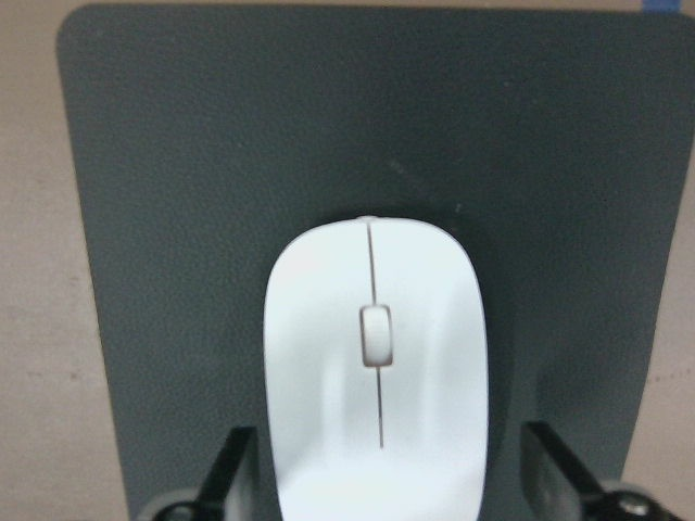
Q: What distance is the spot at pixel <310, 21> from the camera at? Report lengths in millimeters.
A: Approx. 125 mm.
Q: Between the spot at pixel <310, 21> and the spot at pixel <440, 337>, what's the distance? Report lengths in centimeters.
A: Approx. 8.6 cm.
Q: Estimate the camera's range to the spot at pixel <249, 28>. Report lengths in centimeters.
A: Approx. 12.5 cm.
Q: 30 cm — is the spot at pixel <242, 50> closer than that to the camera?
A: Yes.
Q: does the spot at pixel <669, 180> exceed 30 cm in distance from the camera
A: No.
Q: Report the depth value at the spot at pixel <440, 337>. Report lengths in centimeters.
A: Approx. 13.0 cm.
